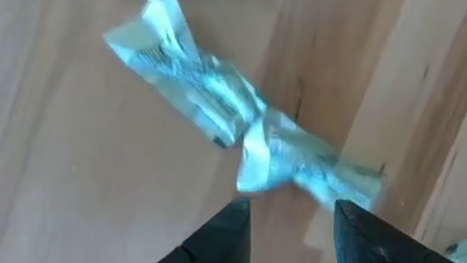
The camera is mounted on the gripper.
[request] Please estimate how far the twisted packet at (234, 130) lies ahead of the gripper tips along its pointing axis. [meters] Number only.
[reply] 0.043
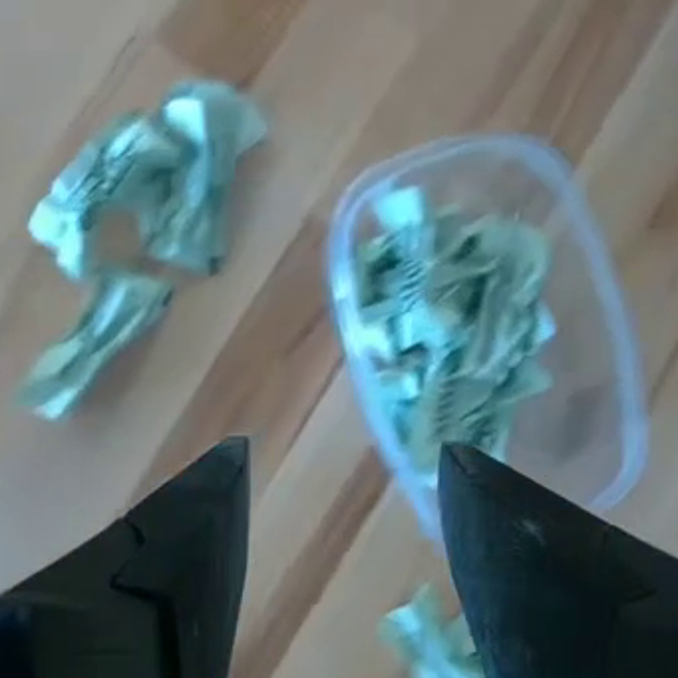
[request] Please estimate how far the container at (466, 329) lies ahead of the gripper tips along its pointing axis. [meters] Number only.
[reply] 0.126
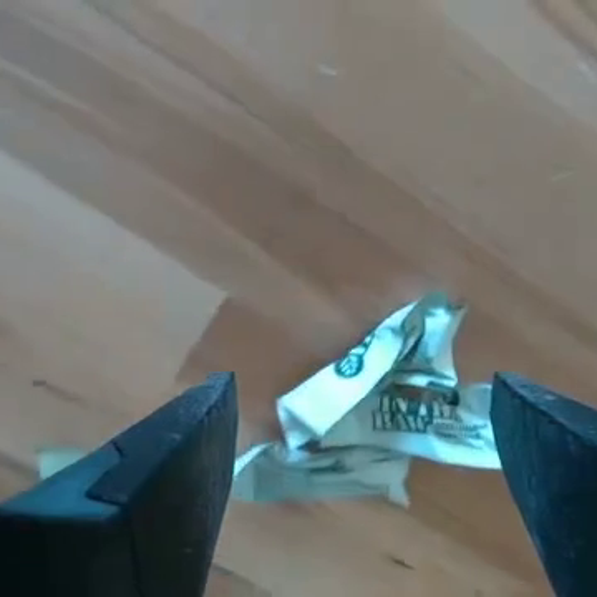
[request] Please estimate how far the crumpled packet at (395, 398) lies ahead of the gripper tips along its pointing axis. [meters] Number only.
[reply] 0.035
